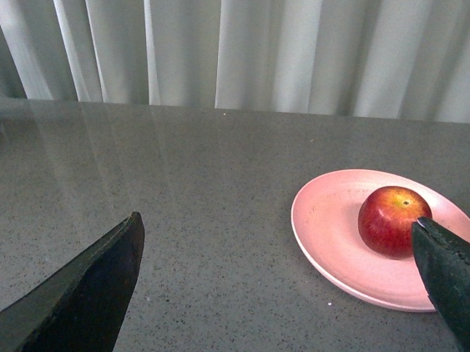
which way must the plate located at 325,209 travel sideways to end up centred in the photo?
left
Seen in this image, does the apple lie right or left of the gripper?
right
